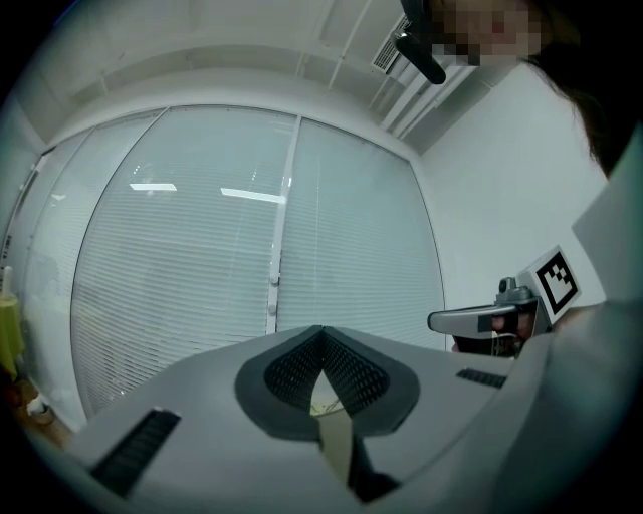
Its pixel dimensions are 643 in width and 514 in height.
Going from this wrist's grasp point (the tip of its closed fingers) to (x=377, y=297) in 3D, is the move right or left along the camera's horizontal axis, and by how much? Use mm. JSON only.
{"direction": "right", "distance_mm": 265}

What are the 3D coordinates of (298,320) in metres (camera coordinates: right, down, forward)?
(-0.087, 0.256, 0.558)

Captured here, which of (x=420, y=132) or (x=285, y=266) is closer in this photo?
(x=285, y=266)

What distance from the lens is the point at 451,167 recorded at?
1.011 m

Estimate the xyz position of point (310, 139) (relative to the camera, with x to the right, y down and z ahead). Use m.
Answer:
(-0.069, -0.765, 0.855)

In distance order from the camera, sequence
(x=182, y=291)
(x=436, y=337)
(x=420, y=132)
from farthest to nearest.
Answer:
(x=420, y=132)
(x=436, y=337)
(x=182, y=291)

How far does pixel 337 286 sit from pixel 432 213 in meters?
1.068

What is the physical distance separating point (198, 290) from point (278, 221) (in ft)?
1.379

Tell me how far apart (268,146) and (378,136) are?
43.14 inches

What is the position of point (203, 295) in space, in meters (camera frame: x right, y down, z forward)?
(-0.430, 0.149, 0.463)

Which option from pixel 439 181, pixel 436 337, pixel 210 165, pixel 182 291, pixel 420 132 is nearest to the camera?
pixel 182 291

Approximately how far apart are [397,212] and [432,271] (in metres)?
0.478

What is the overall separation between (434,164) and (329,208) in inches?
54.48

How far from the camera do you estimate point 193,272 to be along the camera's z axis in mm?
467

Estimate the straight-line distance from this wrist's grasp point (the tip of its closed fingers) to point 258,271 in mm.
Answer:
509

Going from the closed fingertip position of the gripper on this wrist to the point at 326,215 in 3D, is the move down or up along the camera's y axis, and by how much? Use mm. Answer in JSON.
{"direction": "up", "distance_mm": 248}

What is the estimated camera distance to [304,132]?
858mm

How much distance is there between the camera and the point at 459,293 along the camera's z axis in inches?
31.32

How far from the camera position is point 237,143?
0.662m

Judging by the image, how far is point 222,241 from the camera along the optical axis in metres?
0.534

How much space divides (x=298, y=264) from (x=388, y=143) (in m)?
1.475

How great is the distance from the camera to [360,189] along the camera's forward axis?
86.1 cm

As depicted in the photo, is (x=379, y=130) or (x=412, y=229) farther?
(x=379, y=130)

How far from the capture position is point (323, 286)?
628 millimetres

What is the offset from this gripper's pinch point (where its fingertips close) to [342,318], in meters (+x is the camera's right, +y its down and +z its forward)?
(0.081, 0.221, 0.508)

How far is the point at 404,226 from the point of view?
0.913 m

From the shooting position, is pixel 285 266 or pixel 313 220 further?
pixel 313 220
